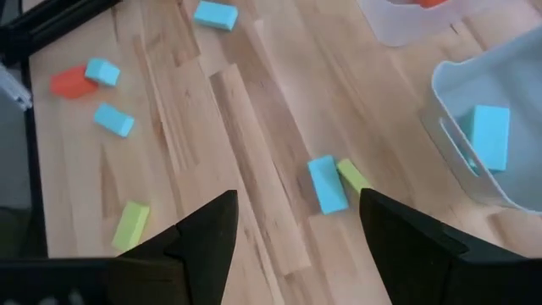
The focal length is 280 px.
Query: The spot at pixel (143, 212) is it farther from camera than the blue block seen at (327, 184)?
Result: Yes
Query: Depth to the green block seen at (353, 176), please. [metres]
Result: It's 0.281 metres away.
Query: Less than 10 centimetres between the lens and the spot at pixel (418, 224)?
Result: Yes
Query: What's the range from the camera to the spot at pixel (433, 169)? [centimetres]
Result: The camera is 29.1 centimetres from the spot at pixel (433, 169).
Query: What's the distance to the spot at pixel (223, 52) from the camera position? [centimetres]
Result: 39.4 centimetres.
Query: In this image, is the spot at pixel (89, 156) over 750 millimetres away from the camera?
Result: No
